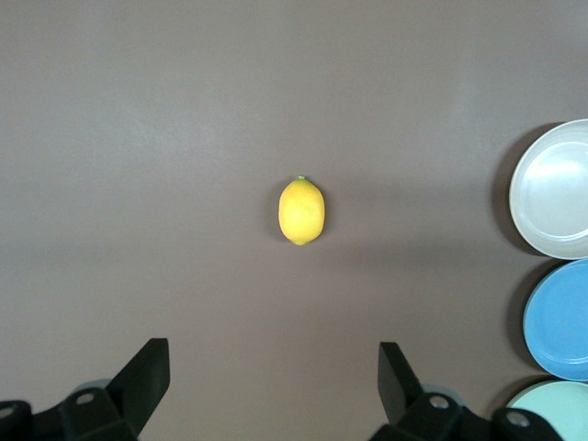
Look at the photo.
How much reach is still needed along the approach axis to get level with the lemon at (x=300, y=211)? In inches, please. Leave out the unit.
11.9

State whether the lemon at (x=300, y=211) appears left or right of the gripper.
right

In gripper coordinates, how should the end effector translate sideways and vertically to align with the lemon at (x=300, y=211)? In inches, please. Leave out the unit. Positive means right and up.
(0.6, 2.1)

